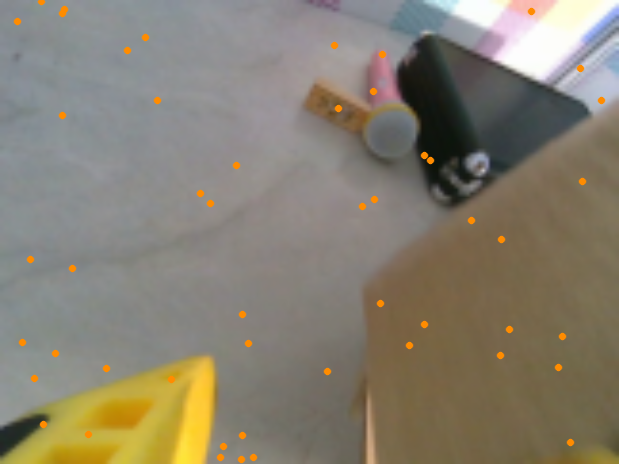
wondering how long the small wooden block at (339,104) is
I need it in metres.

0.060

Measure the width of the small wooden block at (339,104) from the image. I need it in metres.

0.030

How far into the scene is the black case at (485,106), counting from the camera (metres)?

0.387

